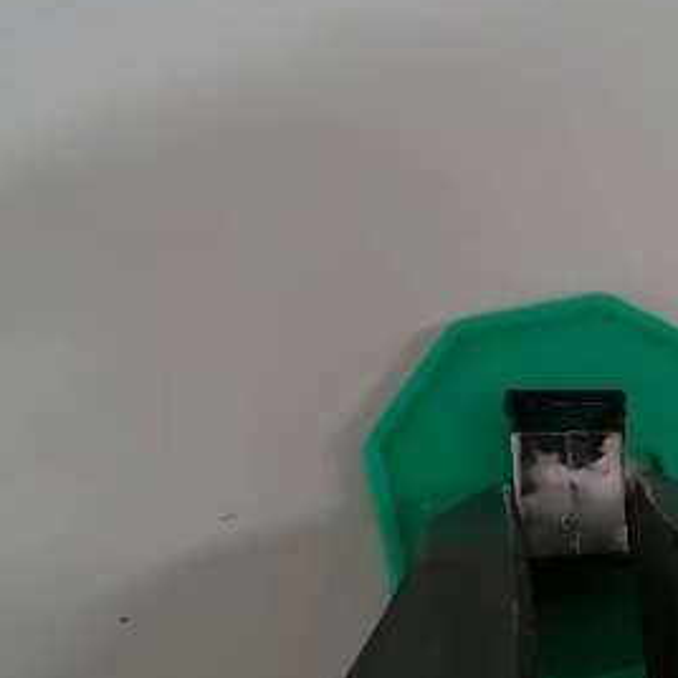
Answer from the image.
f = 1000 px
1. The small grey rectangular hollow less wide than 3 cm? Return a boolean.
true
2. Depth estimate for the small grey rectangular hollow, please. Roughly is fine.
11 cm
